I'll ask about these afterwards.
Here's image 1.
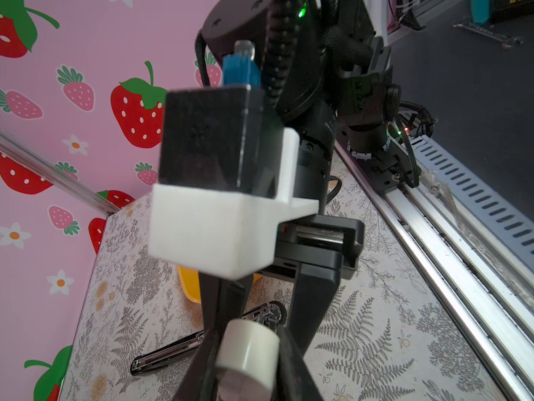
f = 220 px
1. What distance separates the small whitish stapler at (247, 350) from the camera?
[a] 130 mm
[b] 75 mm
b
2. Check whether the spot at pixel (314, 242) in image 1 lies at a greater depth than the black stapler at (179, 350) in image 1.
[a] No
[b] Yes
a
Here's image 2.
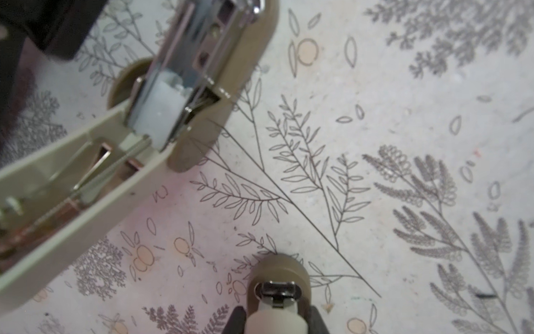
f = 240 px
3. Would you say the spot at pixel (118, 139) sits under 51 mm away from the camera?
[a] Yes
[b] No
b
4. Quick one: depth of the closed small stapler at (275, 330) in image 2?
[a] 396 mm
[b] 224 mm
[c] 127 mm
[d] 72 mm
d
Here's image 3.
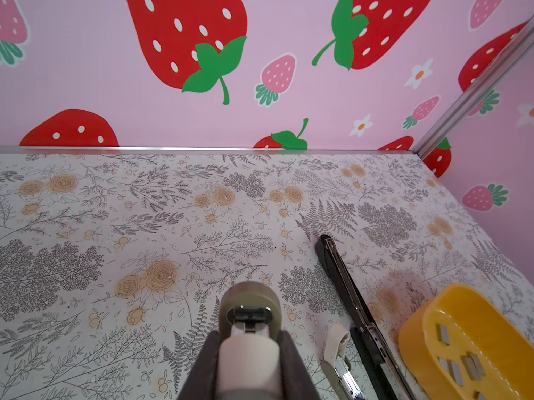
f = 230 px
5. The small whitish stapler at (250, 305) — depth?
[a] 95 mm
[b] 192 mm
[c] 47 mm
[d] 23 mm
a
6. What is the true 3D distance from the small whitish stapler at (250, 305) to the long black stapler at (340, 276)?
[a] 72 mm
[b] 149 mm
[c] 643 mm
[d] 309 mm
d
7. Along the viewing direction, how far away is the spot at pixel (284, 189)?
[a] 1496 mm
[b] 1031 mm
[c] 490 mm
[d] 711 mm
c
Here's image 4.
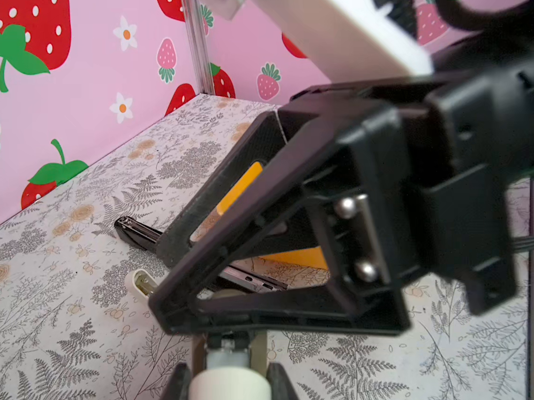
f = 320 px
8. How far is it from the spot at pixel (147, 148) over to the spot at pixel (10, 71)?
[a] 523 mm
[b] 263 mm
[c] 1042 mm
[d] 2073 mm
b
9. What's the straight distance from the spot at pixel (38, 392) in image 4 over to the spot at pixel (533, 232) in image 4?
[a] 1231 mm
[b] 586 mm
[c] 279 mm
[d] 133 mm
b
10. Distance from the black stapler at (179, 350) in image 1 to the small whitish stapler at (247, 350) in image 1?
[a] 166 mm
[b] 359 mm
b
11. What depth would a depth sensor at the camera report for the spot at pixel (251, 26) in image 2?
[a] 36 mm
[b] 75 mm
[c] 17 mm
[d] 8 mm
b
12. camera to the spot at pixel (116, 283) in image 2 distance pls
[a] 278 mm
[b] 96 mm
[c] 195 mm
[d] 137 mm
d
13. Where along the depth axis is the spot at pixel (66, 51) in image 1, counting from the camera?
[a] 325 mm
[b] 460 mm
b
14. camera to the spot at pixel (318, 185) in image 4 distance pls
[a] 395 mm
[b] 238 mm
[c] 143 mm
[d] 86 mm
d
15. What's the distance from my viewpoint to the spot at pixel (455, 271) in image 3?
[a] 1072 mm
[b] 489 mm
b
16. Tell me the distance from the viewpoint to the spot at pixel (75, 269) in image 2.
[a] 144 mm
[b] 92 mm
a
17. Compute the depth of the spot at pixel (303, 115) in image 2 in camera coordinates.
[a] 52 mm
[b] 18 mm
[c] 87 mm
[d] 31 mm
c
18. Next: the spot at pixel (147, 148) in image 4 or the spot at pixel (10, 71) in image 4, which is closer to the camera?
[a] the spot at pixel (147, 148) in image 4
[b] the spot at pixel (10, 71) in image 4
b
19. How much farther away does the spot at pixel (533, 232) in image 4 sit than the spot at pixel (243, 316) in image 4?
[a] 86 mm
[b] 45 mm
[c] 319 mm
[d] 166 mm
c
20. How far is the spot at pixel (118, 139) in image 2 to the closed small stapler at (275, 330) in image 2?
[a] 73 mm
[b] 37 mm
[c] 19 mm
a
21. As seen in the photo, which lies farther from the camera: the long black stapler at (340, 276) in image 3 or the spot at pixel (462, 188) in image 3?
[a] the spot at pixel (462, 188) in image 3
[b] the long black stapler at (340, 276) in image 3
a
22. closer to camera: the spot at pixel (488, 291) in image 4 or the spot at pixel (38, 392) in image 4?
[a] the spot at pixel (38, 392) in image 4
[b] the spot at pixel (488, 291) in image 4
b
